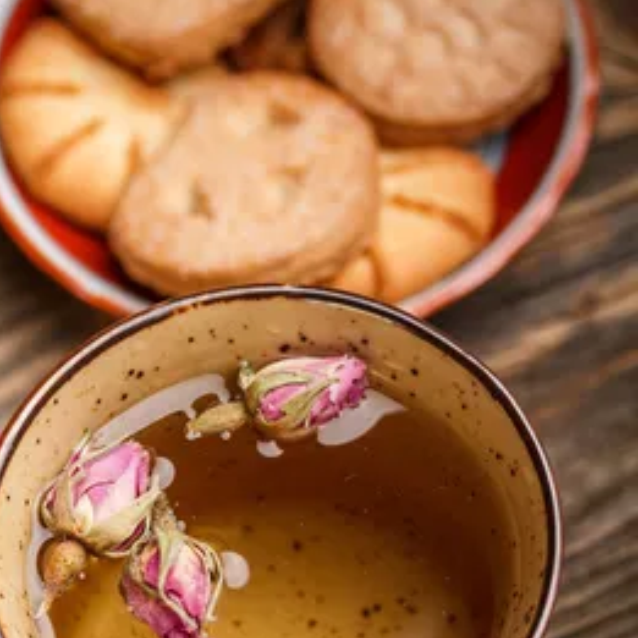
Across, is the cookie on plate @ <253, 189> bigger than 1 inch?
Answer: Yep.
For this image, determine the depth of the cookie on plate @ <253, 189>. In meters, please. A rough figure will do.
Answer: I'd say 0.47 meters.
